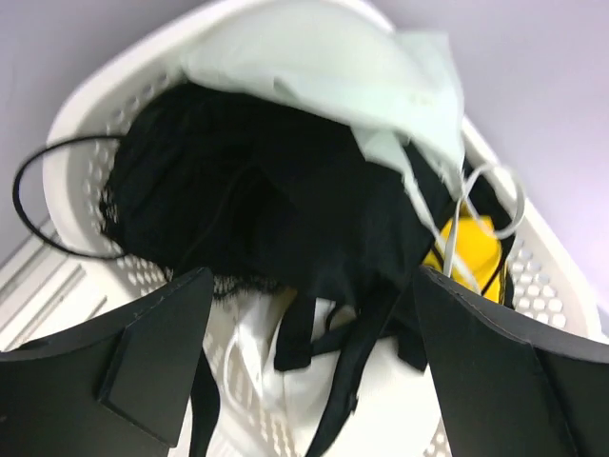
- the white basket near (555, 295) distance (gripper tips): 22.4 centimetres
